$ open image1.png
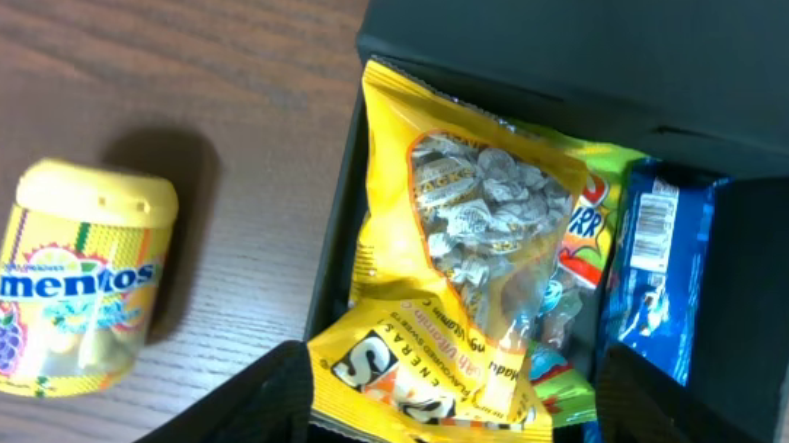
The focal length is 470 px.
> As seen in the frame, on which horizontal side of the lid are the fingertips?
right
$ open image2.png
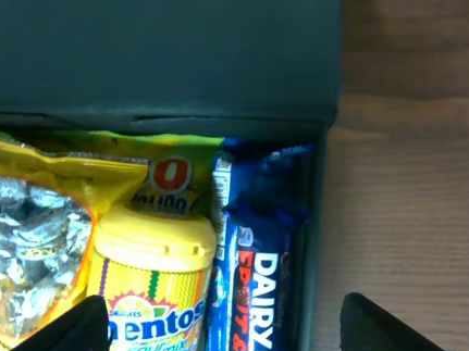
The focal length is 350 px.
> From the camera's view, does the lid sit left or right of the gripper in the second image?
left
